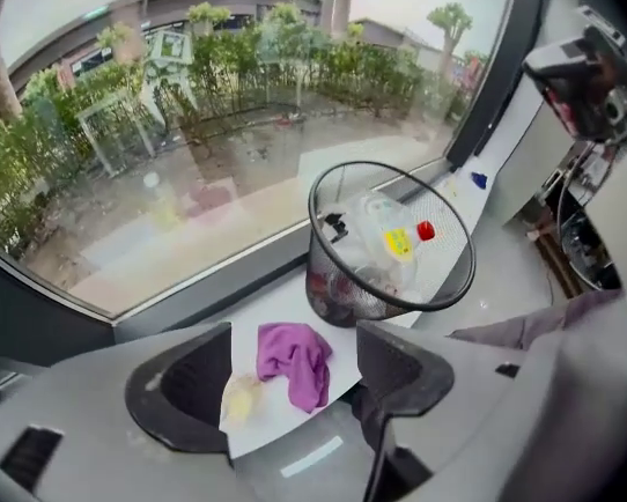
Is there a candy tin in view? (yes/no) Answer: No
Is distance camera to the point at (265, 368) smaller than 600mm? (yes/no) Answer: Yes
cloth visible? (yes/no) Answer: Yes
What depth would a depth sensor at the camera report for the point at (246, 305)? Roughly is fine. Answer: About 351mm.
